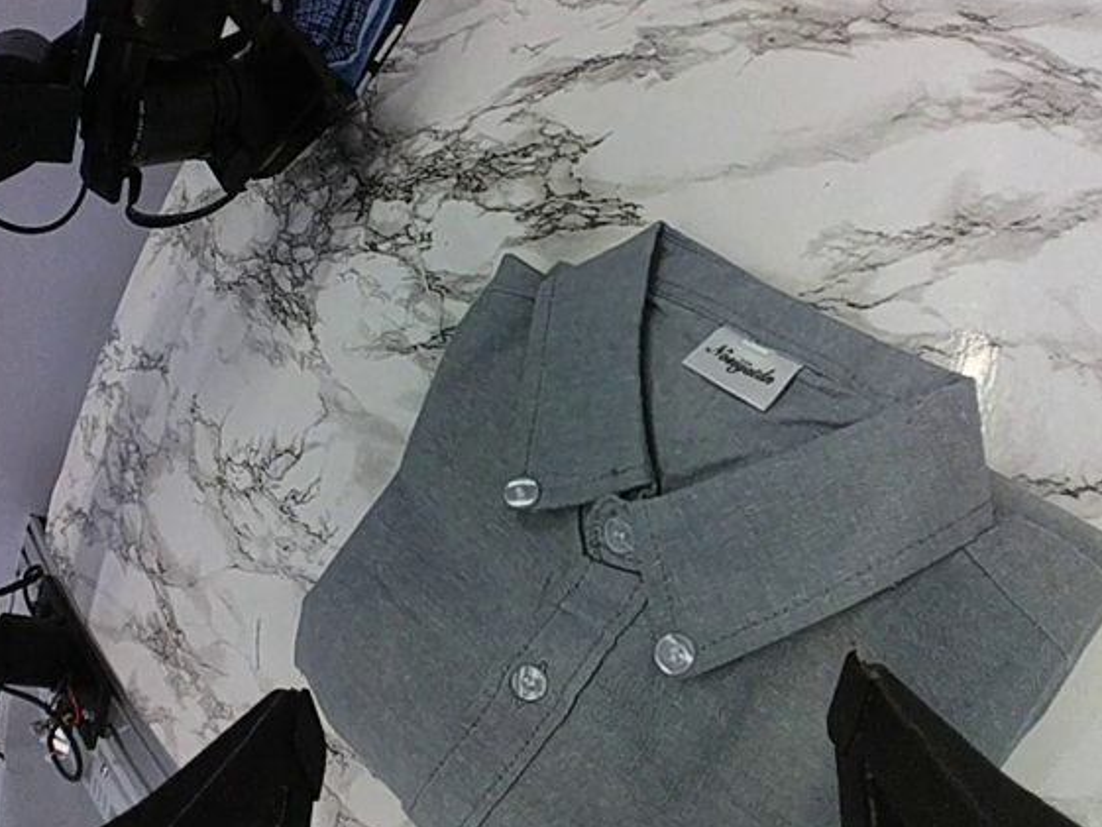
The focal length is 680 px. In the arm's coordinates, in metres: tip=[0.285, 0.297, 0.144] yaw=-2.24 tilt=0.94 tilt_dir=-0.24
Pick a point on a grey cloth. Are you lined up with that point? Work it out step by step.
Grey cloth: at (482, 643)
Where the gripper would land, going straight down: (738, 680)
Offset right in the picture ~ -0.087 m
Offset up in the picture ~ 0.014 m
Picture right, in the arm's axes = (cos(yaw), sin(yaw)) = (cos(-2.24), sin(-2.24)) = (-0.620, -0.784)
Picture up, in the arm's axes = (-sin(yaw), cos(yaw)) = (0.784, -0.620)
Move = offset right * picture right + offset up * picture up = -0.087 * (-0.620, -0.784) + 0.014 * (0.784, -0.620) = (0.065, 0.060) m
New position = tip + move = (0.285, 0.297) + (0.065, 0.060) = (0.350, 0.357) m
Length of the move = sqrt(0.065**2 + 0.060**2) = 0.088 m
Lined up (within 0.02 m)? 0.088 >= 0.02, so no
